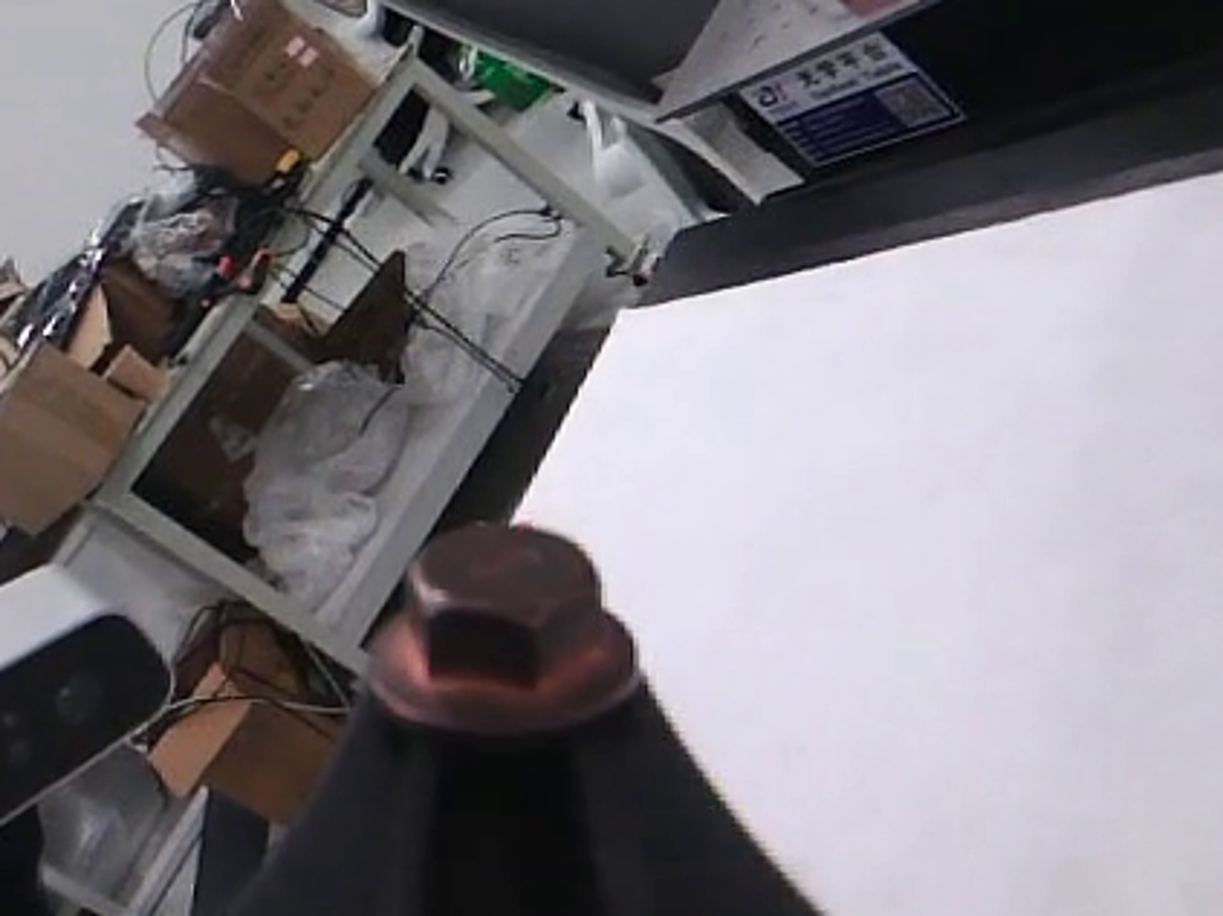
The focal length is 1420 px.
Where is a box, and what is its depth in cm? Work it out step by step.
Position in the image: (267, 88)
Edges: (214, 163), (319, 29)
Apparent size = sqrt((319 - 214)^2 + (163 - 29)^2) = 170 px
Actual size: about 25.9 cm
Distance from the camera = focal length * actual size / apparent size = 1420 * 25.9 / 170 = 216.3 cm
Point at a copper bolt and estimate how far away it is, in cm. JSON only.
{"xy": [507, 645], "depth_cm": 10.2}
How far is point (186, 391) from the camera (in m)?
2.068
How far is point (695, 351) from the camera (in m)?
0.743
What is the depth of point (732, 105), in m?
0.812
